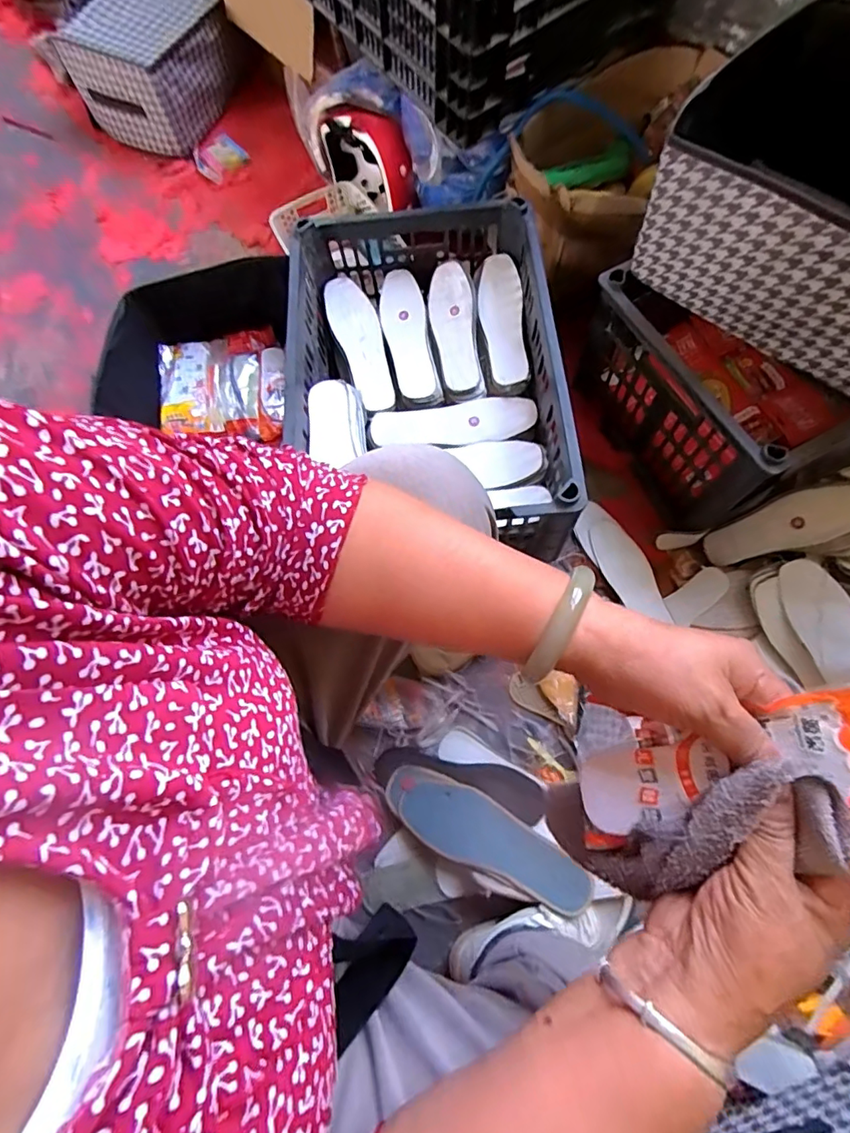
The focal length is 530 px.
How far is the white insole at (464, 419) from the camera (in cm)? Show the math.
Endpoints: (369, 435), (537, 413)
Physical span ≈ 24.0 cm
Apparent span = √((537 − 369)² + (435 − 413)²) = 169 px
Distance = focal length × physical span ÷ apparent span = 530 × 24.0 ÷ 169 = 75.3 cm
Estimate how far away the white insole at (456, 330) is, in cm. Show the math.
Endpoints: (445, 261), (462, 399)
Physical span ≈ 20.6 cm
Apparent span = √((462 − 445)² + (399 − 261)²) = 139 px
Distance = focal length × physical span ÷ apparent span = 530 × 20.6 ÷ 139 = 78.5 cm
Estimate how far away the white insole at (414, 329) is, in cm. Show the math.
Endpoints: (394, 269), (421, 405)
Physical span ≈ 20.7 cm
Apparent span = √((421 − 394)² + (405 − 269)²) = 139 px
Distance = focal length × physical span ÷ apparent span = 530 × 20.7 ÷ 139 = 78.9 cm
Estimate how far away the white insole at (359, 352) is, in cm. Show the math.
Endpoints: (337, 277), (386, 410)
Physical span ≈ 21.2 cm
Apparent span = √((386 − 337)² + (410 − 277)²) = 142 px
Distance = focal length × physical span ÷ apparent span = 530 × 21.2 ÷ 142 = 79.1 cm
